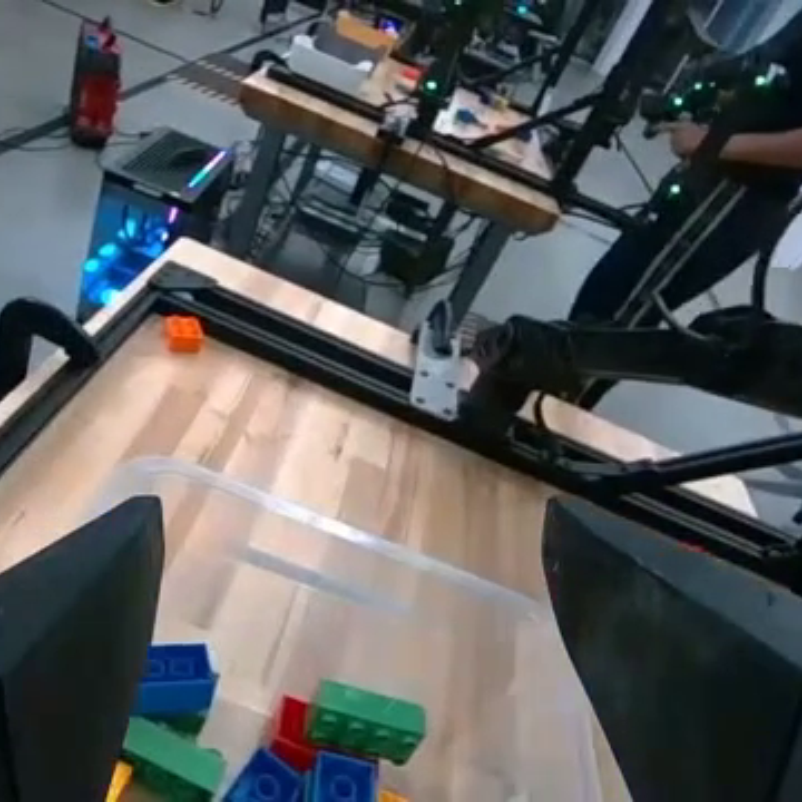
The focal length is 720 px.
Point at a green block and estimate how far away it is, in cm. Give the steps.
Location: (366, 722)
Endpoints: (313, 708), (423, 737)
Size in pixels = √((423 - 313)² + (737 - 708)²) = 114 px
True size ≈ 6.3 cm
Distance from the camera = focal length · true size / size in pixels = 720 · 6.3 / 114 = 39.8 cm
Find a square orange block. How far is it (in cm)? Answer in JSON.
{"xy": [183, 326], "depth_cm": 71.8}
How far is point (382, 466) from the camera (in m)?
0.673
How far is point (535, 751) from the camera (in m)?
0.487
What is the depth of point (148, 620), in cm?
9.8
